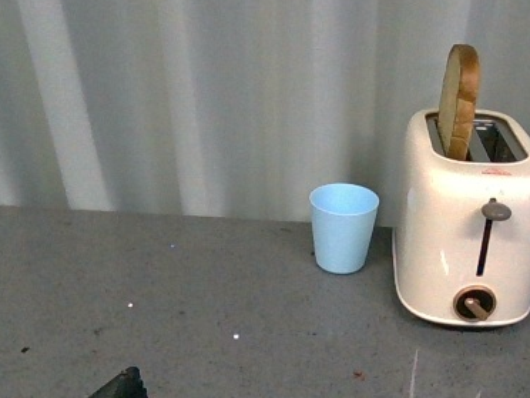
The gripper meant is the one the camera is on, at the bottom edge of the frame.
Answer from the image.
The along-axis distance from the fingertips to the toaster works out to thirty-eight centimetres.
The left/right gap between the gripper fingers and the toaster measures twelve centimetres right.
